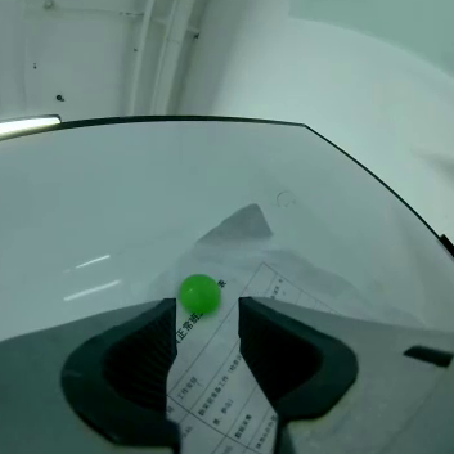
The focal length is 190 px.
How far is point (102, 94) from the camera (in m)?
1.743
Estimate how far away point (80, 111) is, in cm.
174.8
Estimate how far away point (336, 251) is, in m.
0.211
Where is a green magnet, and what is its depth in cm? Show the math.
Position in the image: (199, 292)
Edges: (199, 274), (199, 313)
Span in the image = 313 - 274 = 39 px
Real span ≈ 2.8 cm
Depth = focal length · real span / span in the image = 190 · 2.8 / 39 = 13.6 cm
